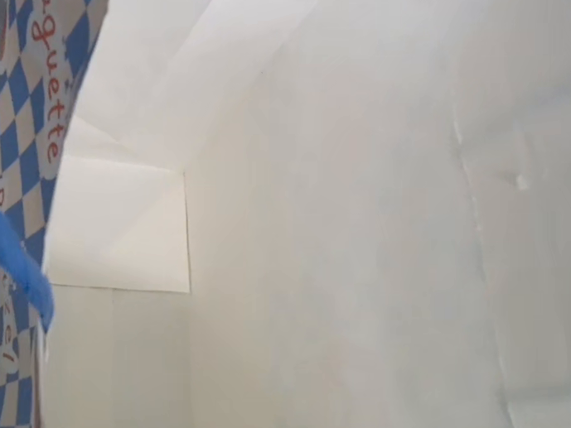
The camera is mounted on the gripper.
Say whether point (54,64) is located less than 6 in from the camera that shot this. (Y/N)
Y
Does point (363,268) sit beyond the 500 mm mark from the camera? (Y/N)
N
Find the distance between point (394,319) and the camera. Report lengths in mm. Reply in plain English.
Relative to the camera, point (394,319) sits at a depth of 234 mm.
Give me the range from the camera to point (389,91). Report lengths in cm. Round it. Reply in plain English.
The distance from the camera to point (389,91) is 24 cm.
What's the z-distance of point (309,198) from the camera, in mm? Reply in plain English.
In camera coordinates, point (309,198) has a depth of 281 mm.
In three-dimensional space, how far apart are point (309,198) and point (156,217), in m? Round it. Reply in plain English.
The distance separating point (309,198) and point (156,217) is roughly 0.16 m.
